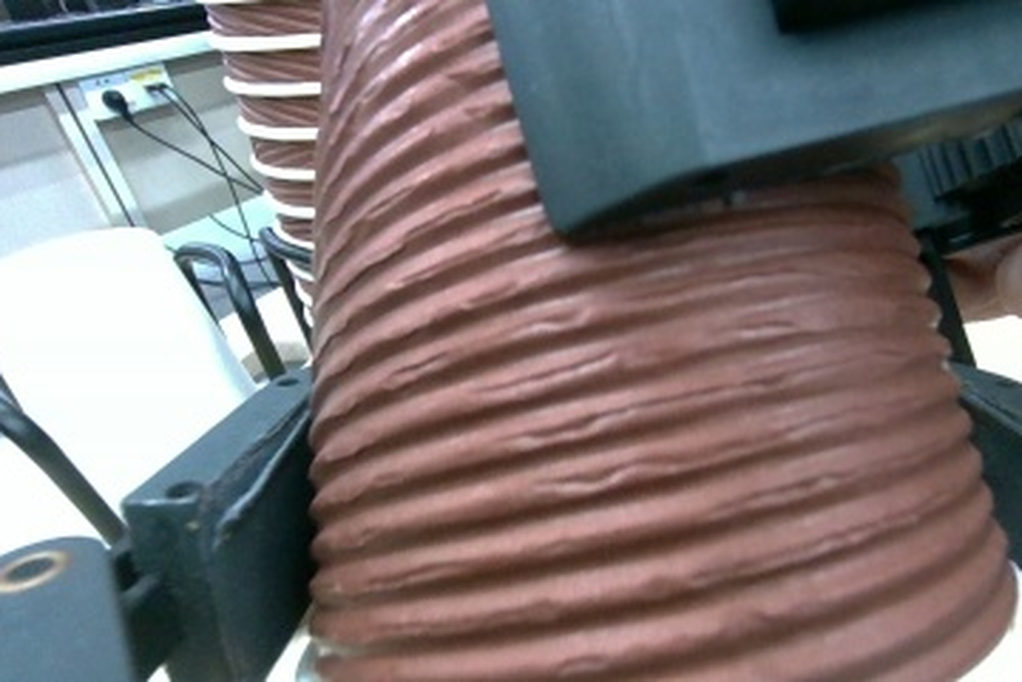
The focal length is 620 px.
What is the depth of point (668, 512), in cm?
4.9
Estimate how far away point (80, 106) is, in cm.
122.2
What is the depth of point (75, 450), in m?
0.19
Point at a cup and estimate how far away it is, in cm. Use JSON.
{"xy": [637, 427], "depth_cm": 5.0}
